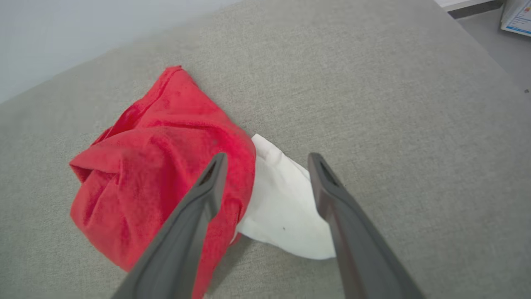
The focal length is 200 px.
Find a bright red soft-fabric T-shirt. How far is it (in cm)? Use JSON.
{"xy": [139, 168], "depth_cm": 13.7}
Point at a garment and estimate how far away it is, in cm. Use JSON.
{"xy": [283, 222], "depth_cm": 16.7}
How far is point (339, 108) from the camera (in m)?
0.203
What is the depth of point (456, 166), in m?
0.162
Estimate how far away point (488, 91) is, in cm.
18.0
